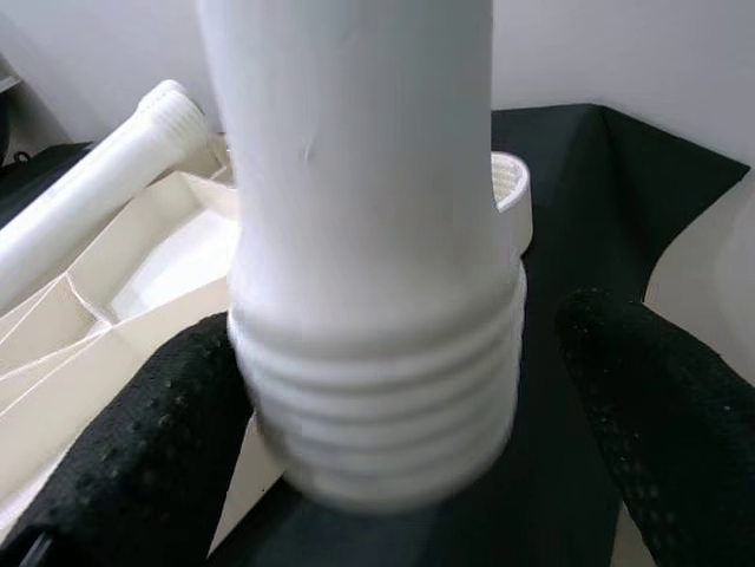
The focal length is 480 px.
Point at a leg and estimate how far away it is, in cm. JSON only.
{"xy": [378, 377], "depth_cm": 6.6}
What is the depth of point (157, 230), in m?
0.365
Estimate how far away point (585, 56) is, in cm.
31.6
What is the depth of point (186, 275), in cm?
31.7
